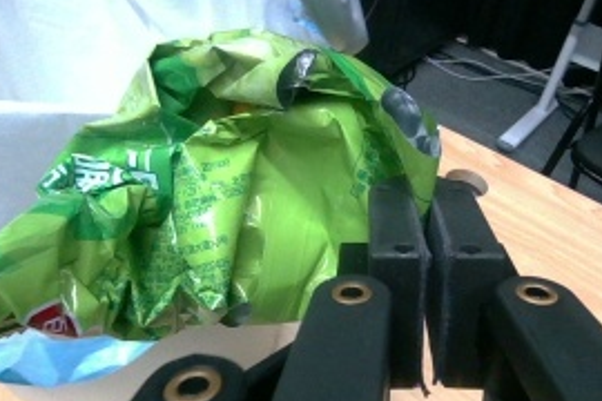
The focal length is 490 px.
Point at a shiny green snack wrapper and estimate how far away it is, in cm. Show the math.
Position in the image: (192, 219)
Edge pixels: (74, 137), (267, 322)
Size in pixels = √((267 − 74)² + (322 − 137)²) = 267 px
Physical size ≈ 5.7 cm
Depth = focal length × physical size ÷ size in pixels = 490 × 5.7 ÷ 267 = 10.5 cm
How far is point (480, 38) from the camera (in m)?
2.351
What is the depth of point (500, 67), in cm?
228.7
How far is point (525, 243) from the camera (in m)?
0.496
